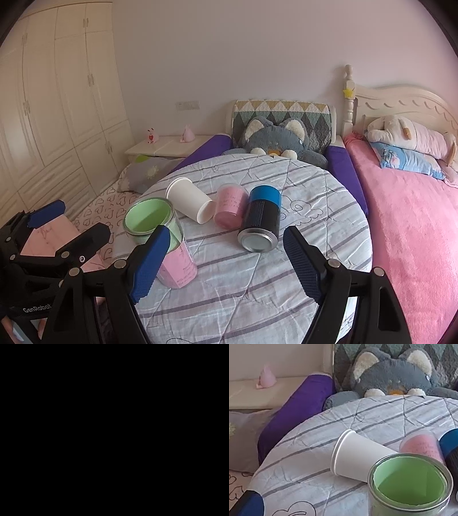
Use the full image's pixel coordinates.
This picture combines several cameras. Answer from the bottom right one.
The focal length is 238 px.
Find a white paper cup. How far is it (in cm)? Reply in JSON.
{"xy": [359, 459], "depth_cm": 33.1}
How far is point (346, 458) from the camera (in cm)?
33.3
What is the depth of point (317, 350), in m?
1.38
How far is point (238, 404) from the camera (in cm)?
121.6
